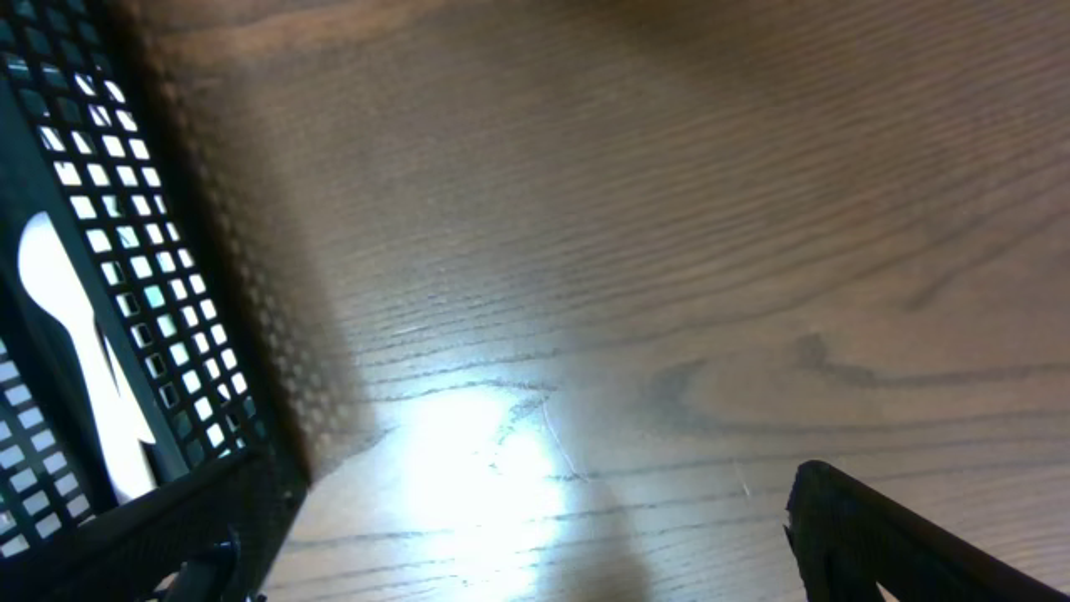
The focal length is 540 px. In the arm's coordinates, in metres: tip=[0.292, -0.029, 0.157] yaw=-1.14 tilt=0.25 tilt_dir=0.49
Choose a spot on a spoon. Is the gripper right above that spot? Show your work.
Spoon: at (50, 281)
Spot straight below the gripper: (536, 308)
Offset right in the image ≈ -0.232 m
Offset up in the image ≈ 0.012 m
Image right, in the arm's axes = (cos(yaw), sin(yaw)) = (cos(-1.14), sin(-1.14)) = (0.418, -0.909)
Image up, in the arm's axes = (-sin(yaw), cos(yaw)) = (0.909, 0.418)
Move = offset right × image right + offset up × image up = -0.232 × (0.418, -0.909) + 0.012 × (0.909, 0.418) = (-0.086, 0.216) m
Target = tip + move = (0.292, -0.029) + (-0.086, 0.216) = (0.206, 0.187) m
Distance to move = √((-0.086)² + 0.216²) = 0.232 m
Lined up (within 0.02 m)? 0.232 ≥ 0.02, so no
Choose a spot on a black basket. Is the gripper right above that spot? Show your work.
Black basket: at (94, 168)
Spot straight below the gripper: (536, 308)
Offset right in the image ≈ -0.165 m
Offset up in the image ≈ 0.063 m
Image right, in the arm's axes = (cos(yaw), sin(yaw)) = (cos(-1.14), sin(-1.14)) = (0.418, -0.909)
Image up, in the arm's axes = (-sin(yaw), cos(yaw)) = (0.909, 0.418)
Move = offset right × image right + offset up × image up = -0.165 × (0.418, -0.909) + 0.063 × (0.909, 0.418) = (-0.012, 0.176) m
Target = tip + move = (0.292, -0.029) + (-0.012, 0.176) = (0.280, 0.147) m
Distance to move = √((-0.012)² + 0.176²) = 0.176 m
Lined up (within 0.02 m)? 0.176 ≥ 0.02, so no
